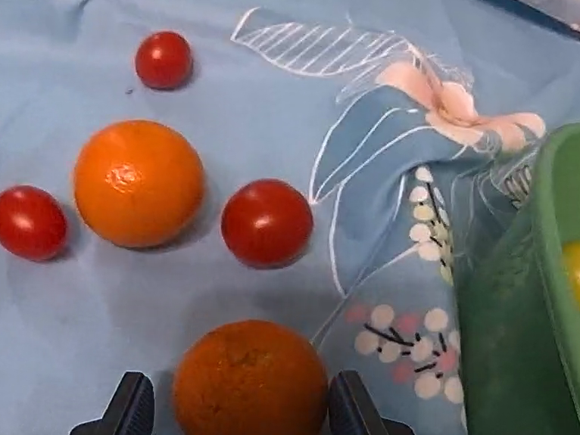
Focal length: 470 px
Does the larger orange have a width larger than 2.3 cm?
Yes.
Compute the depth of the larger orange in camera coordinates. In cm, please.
14.2 cm.
